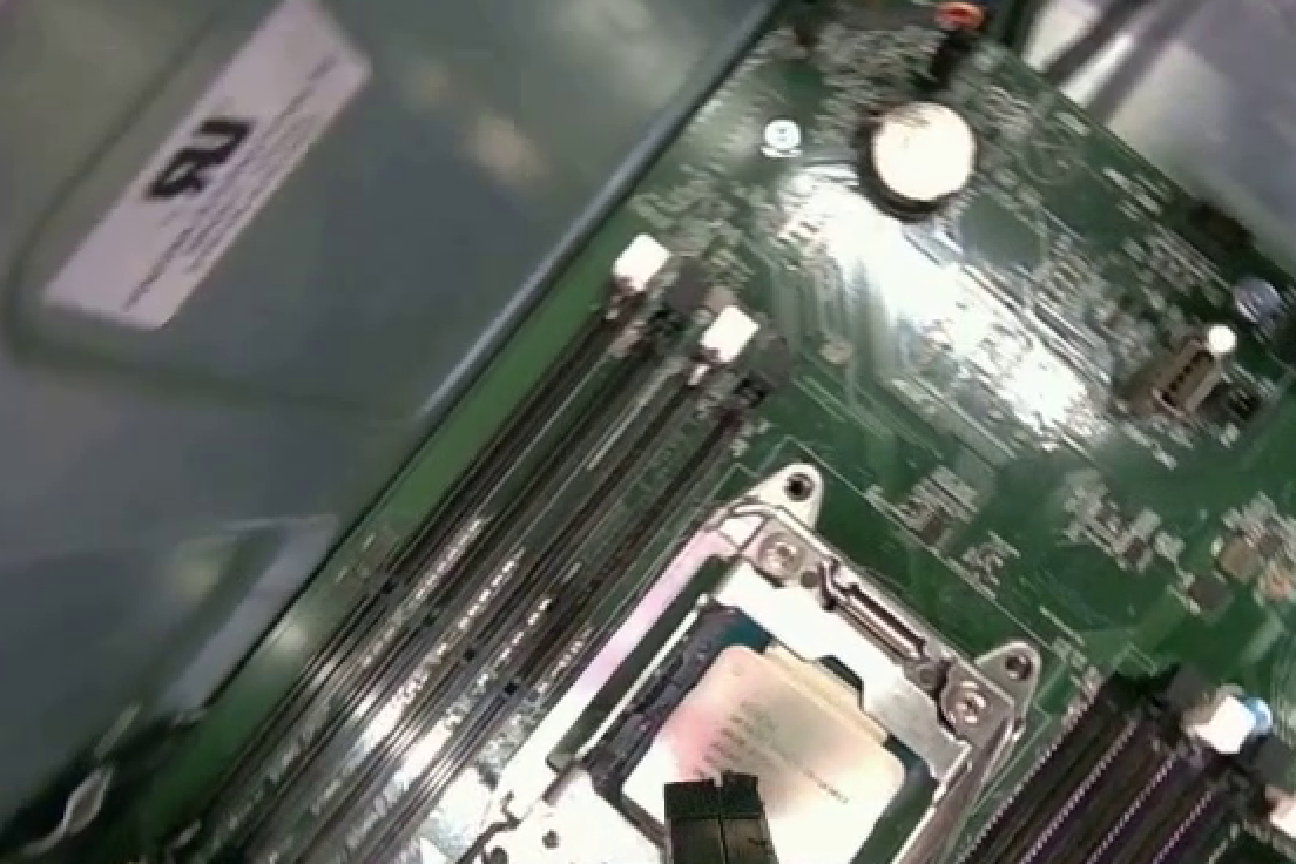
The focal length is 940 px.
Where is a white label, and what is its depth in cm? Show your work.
Pixel: (280, 92)
Edge pixels: (97, 316), (335, 26)
Span in the image = √((335 − 97)² + (316 − 26)²) = 375 px
Actual span ≈ 3.0 cm
Depth = focal length × actual span / span in the image = 940 × 3.0 / 375 = 7.5 cm
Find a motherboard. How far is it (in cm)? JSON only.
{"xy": [923, 477], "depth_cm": 18.5}
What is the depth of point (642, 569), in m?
0.182
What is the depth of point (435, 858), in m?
0.182
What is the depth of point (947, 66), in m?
0.183
